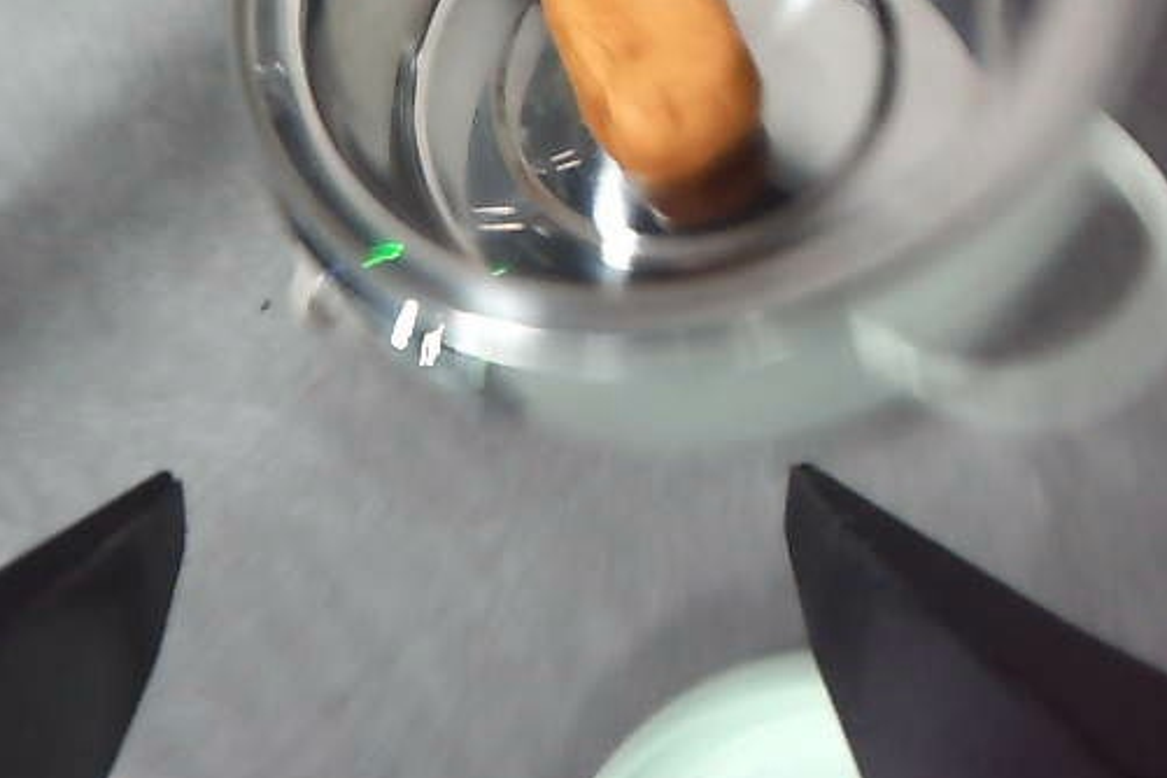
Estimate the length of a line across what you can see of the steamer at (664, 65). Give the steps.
Physical size ≈ 21.8 cm
Endpoints: (241, 65), (1133, 65)
Apparent size = 1133 - 241 = 892 px
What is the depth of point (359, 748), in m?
0.356
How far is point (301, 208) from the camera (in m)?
0.278
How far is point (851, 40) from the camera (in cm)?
34.5
